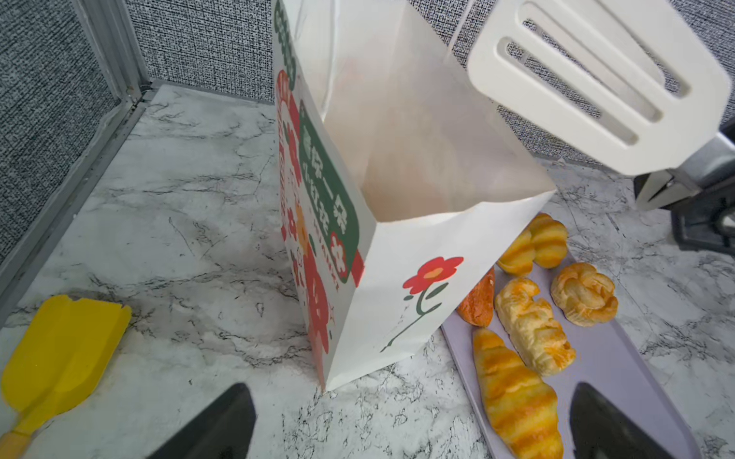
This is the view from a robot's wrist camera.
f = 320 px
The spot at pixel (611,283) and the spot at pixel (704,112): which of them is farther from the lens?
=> spot at pixel (611,283)
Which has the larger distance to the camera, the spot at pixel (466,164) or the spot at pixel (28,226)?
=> spot at pixel (28,226)
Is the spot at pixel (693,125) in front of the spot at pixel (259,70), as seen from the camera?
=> yep
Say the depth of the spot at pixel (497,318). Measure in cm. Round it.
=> 42
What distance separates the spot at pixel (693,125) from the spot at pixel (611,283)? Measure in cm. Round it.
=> 42
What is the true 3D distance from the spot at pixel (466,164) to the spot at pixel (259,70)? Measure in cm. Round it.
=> 47
